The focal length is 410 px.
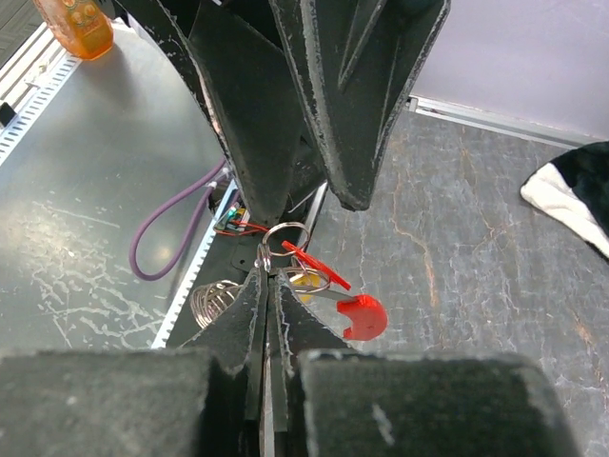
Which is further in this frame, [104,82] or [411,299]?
[104,82]

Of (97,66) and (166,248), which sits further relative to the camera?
(97,66)

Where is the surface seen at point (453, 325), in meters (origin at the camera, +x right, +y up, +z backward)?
(0.172, -0.112, -0.491)

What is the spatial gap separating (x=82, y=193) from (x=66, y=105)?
178mm

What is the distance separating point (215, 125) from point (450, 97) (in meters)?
0.63

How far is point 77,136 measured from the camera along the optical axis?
59.6 centimetres

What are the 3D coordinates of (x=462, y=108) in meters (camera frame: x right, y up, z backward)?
(0.251, 0.192, -0.676)

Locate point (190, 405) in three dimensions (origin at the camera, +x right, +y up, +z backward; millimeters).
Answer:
(-9, -14, -31)

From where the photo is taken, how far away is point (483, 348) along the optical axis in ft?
1.57

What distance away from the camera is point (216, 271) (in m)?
0.50

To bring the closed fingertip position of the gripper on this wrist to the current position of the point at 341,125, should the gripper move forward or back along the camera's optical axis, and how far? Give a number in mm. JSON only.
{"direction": "back", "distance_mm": 27}

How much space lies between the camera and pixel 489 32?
58.9 centimetres

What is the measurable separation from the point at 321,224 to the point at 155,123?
0.30 m

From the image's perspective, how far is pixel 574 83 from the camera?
0.61 m

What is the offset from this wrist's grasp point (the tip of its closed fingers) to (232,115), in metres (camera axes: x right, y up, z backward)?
(-0.014, 0.060, -0.005)

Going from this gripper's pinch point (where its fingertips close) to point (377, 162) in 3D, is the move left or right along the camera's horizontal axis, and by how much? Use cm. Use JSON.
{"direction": "right", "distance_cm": 3.6}

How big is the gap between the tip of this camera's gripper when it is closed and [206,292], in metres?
0.35

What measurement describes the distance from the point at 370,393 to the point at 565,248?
60.1 cm

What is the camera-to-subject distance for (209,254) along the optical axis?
0.52m

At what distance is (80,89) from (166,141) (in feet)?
0.62

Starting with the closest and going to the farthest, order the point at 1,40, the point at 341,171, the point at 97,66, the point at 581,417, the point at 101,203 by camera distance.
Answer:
the point at 341,171 → the point at 581,417 → the point at 101,203 → the point at 97,66 → the point at 1,40

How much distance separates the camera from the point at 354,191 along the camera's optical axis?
12.5cm

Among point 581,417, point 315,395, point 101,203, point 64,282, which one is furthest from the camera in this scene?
point 101,203

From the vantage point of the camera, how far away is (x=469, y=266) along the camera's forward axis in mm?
525

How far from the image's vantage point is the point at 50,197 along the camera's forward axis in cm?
54.7

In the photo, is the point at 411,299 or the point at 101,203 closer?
the point at 411,299

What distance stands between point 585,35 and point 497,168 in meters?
0.19
